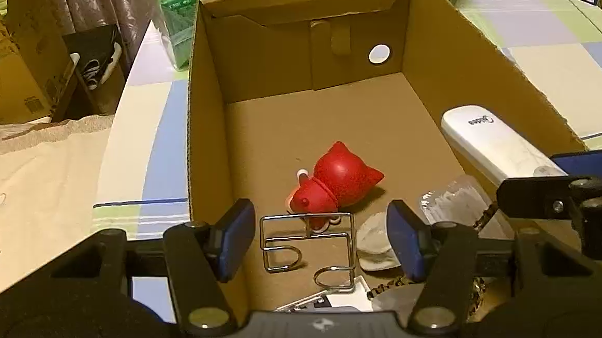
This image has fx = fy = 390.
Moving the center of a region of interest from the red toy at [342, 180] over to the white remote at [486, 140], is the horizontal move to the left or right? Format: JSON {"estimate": "right"}
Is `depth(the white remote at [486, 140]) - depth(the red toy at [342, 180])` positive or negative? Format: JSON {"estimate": "negative"}
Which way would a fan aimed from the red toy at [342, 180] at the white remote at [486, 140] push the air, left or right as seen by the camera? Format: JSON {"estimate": "right"}
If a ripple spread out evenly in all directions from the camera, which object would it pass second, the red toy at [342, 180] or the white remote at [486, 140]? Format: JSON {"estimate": "the red toy"}
